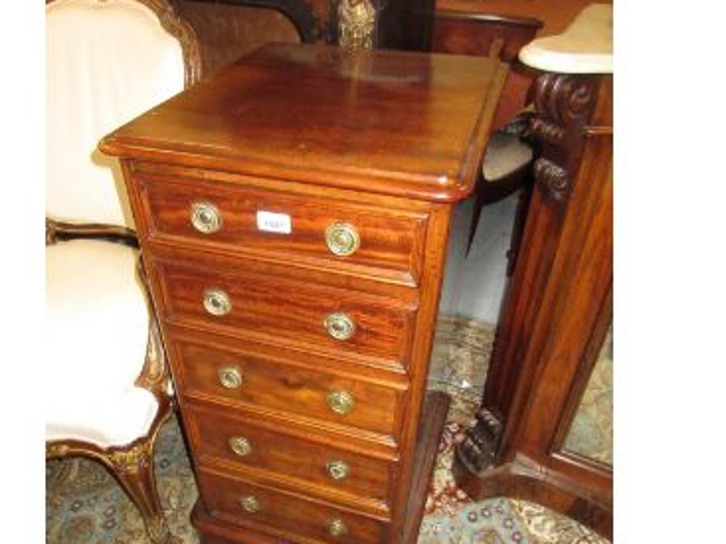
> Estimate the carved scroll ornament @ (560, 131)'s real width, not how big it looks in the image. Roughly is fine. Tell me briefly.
3 inches
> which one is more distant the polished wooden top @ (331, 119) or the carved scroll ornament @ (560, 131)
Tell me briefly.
That's the carved scroll ornament.
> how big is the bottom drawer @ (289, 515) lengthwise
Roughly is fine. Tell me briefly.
Maybe 14 inches.
